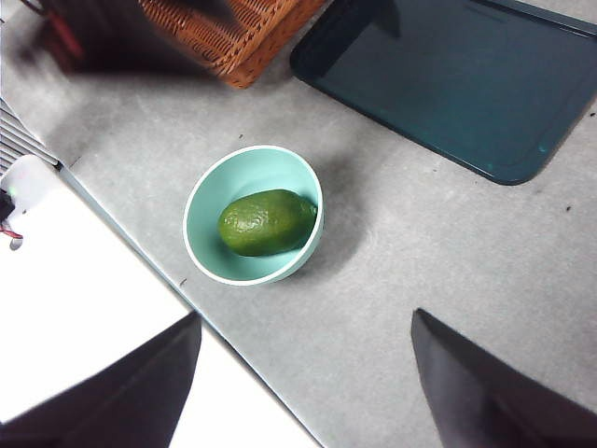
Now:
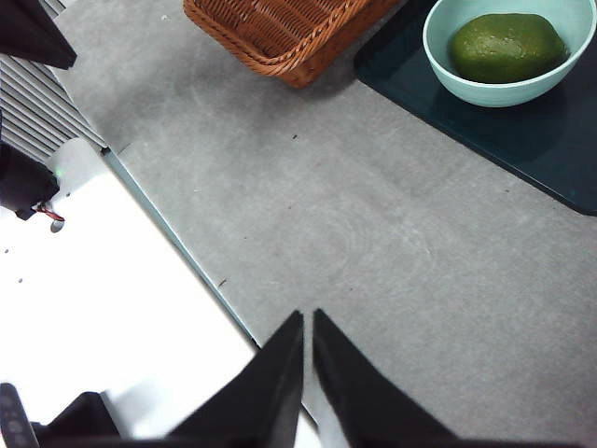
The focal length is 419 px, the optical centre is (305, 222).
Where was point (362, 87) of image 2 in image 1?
[299, 84]
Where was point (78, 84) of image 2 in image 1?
[24, 101]
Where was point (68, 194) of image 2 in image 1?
[24, 211]
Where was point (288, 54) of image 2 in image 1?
[224, 58]
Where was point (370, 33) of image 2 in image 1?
[304, 31]
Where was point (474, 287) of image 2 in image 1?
[411, 260]
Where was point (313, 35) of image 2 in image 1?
[246, 39]
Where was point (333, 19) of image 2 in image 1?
[264, 22]
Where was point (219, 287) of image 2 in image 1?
[181, 285]
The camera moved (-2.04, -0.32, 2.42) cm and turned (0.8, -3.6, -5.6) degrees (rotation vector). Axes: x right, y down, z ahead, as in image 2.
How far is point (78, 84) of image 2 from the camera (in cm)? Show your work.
Match in image 1: (24, 101)
Lens distortion: small
Corrected for the turn = (24, 101) rotated by (-0.8, 3.6, 5.6) degrees = (74, 87)
Parallax in x = 74 - 78 = -4 px, too small to triangulate
Depth ≈ 57.0 cm
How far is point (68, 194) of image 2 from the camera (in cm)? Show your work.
Match in image 1: (24, 211)
Lens distortion: small
Corrected for the turn = (24, 211) rotated by (-0.8, 3.6, 5.6) degrees = (63, 192)
Parallax in x = 63 - 68 = -5 px, too small to triangulate
Depth ≈ 49.1 cm
